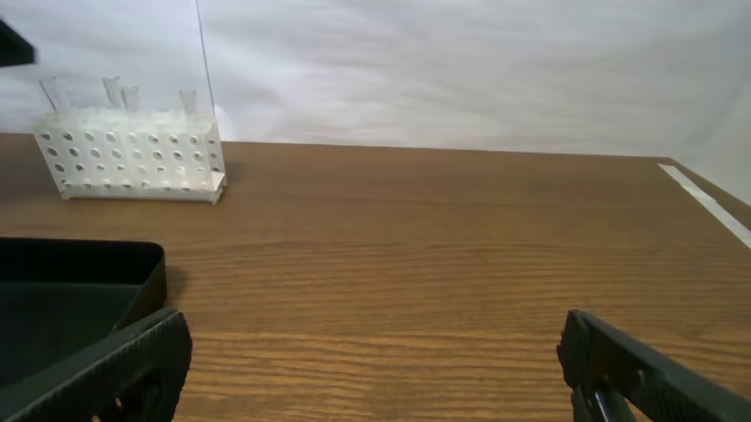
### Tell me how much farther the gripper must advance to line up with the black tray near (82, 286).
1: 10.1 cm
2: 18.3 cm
2

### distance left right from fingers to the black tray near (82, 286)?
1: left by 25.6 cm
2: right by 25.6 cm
1

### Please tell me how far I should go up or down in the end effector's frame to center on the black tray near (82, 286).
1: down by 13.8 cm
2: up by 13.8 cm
1

